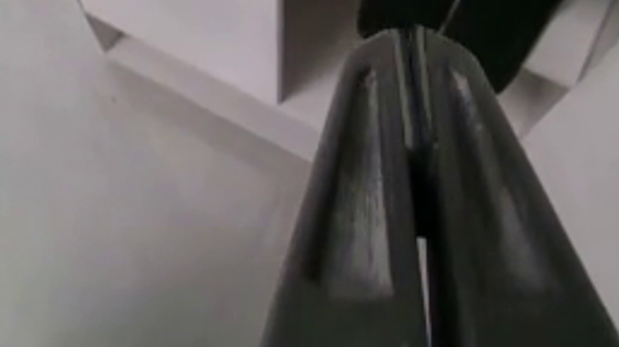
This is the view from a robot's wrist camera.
| point column 32, row 290 observed depth | 984 millimeters |
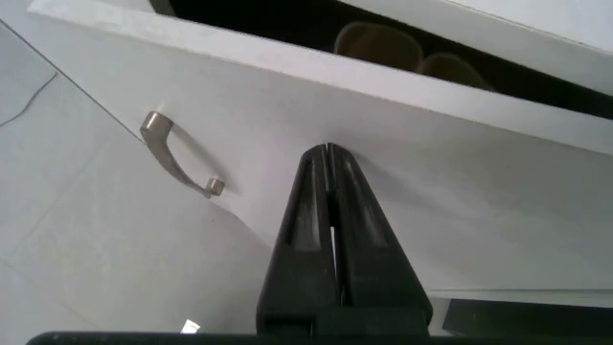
| point column 478, row 320 observed depth | 736 millimeters |
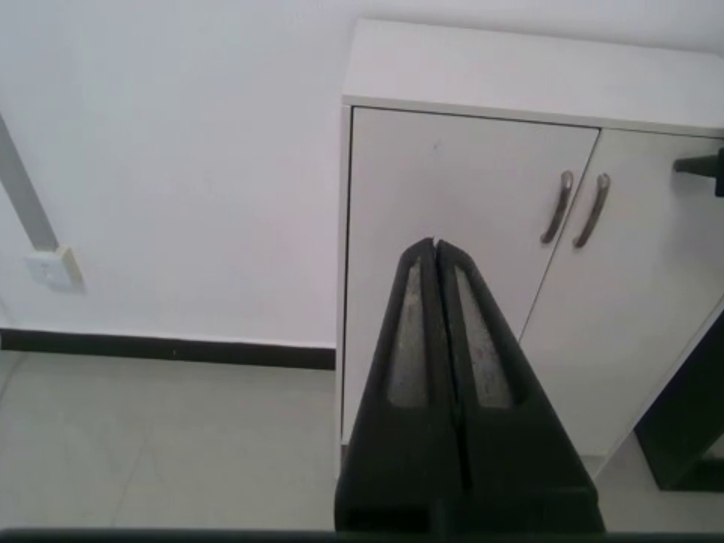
| point column 287, row 214 observed depth | 852 millimeters |
